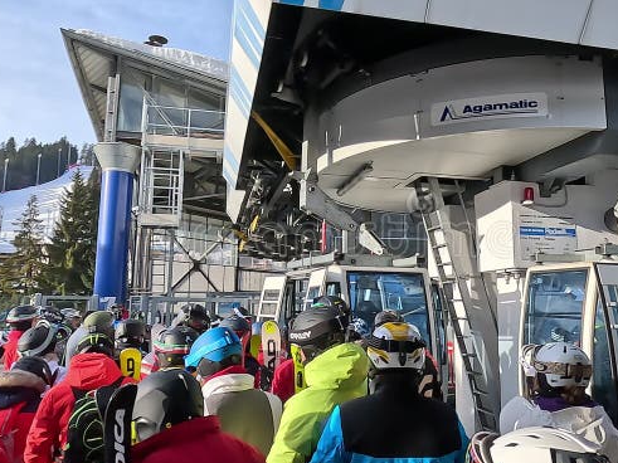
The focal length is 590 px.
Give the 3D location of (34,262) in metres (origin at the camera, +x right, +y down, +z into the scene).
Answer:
(-17.71, 1.98, 39.20)

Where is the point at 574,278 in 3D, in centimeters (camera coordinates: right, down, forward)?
(216, 38, 465)

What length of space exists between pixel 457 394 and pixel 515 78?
3822 mm

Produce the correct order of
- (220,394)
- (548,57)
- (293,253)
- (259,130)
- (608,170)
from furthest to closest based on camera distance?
(293,253) → (259,130) → (608,170) → (548,57) → (220,394)

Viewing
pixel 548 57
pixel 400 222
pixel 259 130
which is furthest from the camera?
pixel 400 222

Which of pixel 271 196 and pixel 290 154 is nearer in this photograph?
pixel 290 154

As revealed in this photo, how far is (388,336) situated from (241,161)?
7.38m

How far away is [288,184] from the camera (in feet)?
37.1

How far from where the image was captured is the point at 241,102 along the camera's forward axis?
23.3 ft

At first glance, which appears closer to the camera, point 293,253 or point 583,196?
point 583,196

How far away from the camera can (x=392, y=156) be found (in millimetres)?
6396

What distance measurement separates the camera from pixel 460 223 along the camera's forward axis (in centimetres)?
789

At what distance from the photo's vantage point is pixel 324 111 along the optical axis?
22.9 ft

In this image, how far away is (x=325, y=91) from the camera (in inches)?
272

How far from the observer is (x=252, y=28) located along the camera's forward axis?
498cm

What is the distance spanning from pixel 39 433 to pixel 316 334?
1.81m

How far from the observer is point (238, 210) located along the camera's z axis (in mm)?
14512

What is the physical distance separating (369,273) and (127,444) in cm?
605

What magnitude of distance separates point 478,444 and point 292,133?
7.09 meters

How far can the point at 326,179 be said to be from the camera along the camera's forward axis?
760cm

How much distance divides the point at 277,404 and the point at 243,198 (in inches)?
379

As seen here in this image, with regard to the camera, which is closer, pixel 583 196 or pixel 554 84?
pixel 554 84

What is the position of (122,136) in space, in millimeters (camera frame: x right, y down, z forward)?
(-6452, -3315, 20789)
